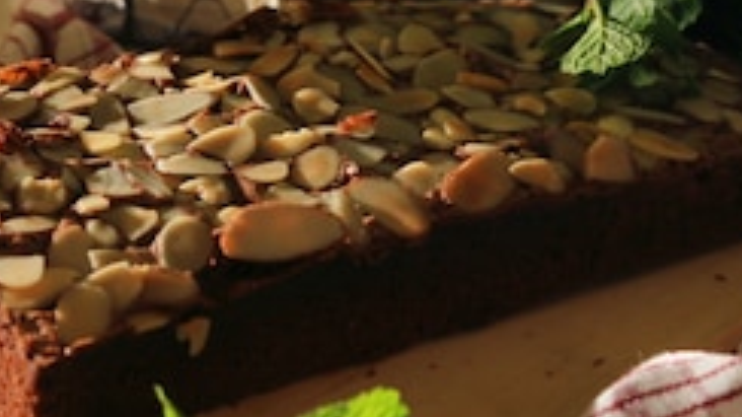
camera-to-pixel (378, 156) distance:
62 centimeters.
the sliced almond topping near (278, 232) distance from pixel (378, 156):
4 centimeters.
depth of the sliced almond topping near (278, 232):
59 centimeters.
